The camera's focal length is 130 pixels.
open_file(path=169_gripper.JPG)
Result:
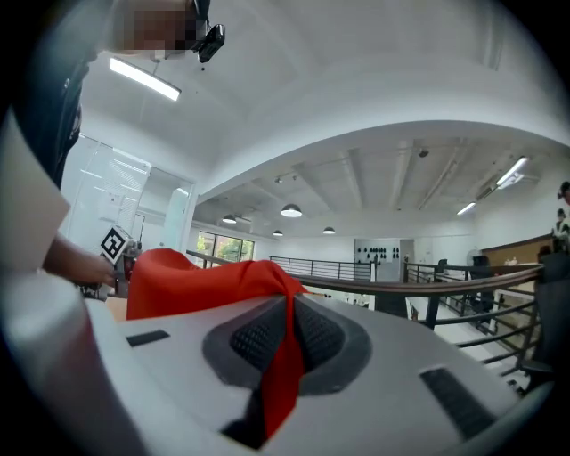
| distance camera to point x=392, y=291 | 64cm |
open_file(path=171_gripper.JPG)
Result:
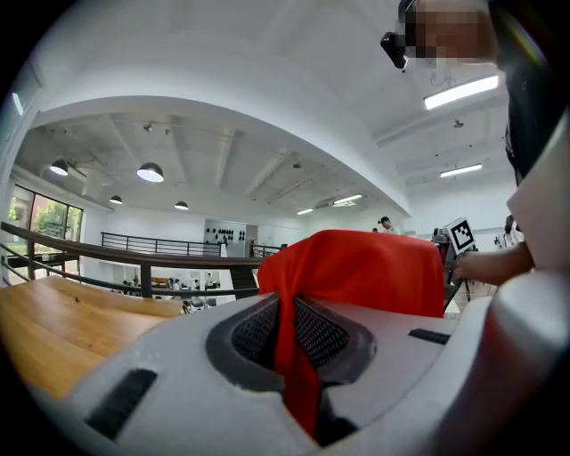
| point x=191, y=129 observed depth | 257cm |
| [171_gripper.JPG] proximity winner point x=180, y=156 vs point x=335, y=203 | Point x=180, y=156 |
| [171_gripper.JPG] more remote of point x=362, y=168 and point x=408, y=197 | Point x=408, y=197 |
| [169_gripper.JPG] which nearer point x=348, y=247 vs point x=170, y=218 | Point x=170, y=218 |
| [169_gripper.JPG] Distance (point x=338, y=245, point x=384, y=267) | 298cm |
